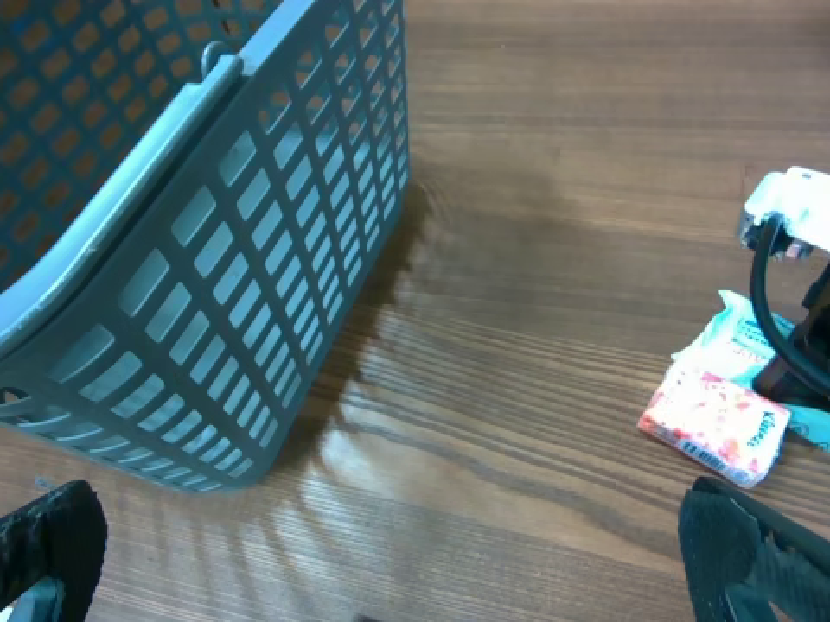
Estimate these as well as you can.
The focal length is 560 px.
If I'm looking through this camera, how far away is the basket at (146, 199), in centimeters? Leave out the unit. -> 19.2
Is the target, the basket at (146, 199), left or right of where the fingers are? -> left
